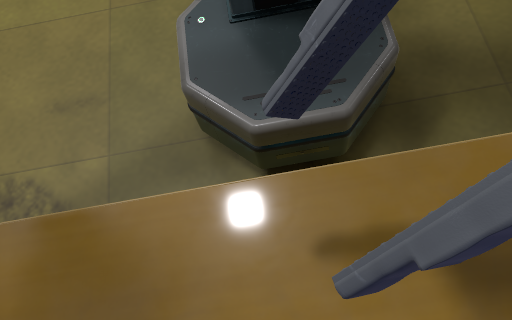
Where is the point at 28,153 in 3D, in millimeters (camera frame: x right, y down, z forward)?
(-715, -20, 1311)

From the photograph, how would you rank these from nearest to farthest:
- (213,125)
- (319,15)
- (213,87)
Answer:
(319,15), (213,87), (213,125)

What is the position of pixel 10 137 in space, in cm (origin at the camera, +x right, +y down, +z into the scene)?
(-79.1, -7.2, 134.4)

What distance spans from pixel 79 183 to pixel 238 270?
3.401 ft

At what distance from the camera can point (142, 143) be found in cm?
127.8

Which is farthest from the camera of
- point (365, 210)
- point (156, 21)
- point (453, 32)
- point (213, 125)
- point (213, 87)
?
point (156, 21)

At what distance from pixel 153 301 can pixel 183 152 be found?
3.035 ft

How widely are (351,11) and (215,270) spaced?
24.0 centimetres

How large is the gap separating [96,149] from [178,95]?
11.96 inches

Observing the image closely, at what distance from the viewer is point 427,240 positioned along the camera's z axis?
146 millimetres

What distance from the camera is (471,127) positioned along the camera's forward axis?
1.176m

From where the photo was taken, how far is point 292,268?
0.342 meters

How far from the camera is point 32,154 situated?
130.8 cm

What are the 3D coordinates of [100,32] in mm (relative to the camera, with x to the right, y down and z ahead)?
(-553, -453, 1484)

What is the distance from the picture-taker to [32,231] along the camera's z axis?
1.255 feet

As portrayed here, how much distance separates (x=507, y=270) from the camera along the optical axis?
32.3cm

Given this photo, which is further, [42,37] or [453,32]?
[42,37]

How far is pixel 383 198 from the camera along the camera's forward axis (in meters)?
0.357

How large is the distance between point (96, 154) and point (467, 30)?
3.994ft

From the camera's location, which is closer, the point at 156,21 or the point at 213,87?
the point at 213,87

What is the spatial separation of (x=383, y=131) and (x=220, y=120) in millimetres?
484

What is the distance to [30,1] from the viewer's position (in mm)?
1590

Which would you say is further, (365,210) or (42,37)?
(42,37)
